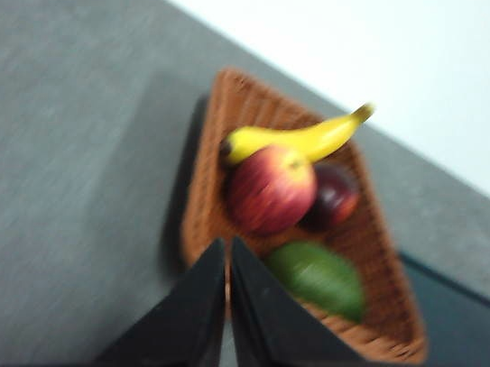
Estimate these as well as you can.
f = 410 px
Relative to the avocado, is steering to the right a move toward or away from it?
A. toward
B. away from
A. toward
Would taping a card over the right half of the image leave the maroon fruit at (336, 196) mostly uncovered?
A. no
B. yes
A. no
Suppose the maroon fruit at (336, 196) was the goal and the gripper had been traveling to the right as the camera sees it. Has it overshot or stopped short?
A. overshot
B. stopped short
B. stopped short
A scanner reads this picture one horizontal line at a time, beginning with the top line. Which of the avocado or the maroon fruit at (336, 196) does it reach first?
A. the maroon fruit
B. the avocado
A. the maroon fruit
